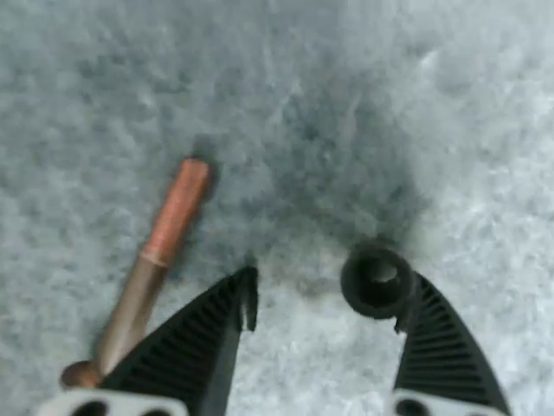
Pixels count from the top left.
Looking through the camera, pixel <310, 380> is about 12.0 cm away.
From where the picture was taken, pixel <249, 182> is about 10.6 cm away.
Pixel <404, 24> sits 10.4 cm from the camera.
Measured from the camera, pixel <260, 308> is 11.3 cm away.
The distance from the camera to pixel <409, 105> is 10.8 cm.
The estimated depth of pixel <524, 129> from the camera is 11.4 cm.
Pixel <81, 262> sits 10.3 cm from the camera.
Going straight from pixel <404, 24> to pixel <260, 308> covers 8.7 cm.
